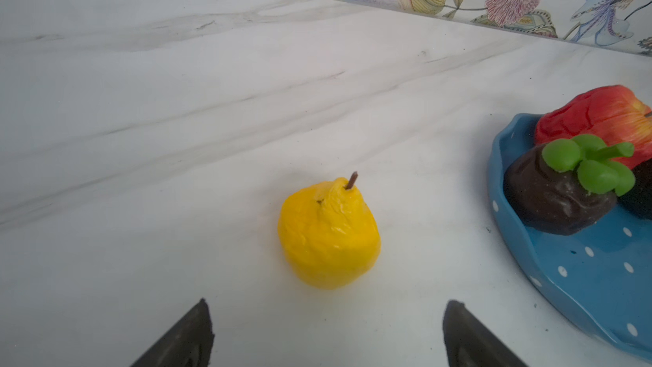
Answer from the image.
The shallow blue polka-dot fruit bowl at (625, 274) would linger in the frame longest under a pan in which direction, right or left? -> Right.
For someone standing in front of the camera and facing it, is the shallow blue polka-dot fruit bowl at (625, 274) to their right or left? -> Left.
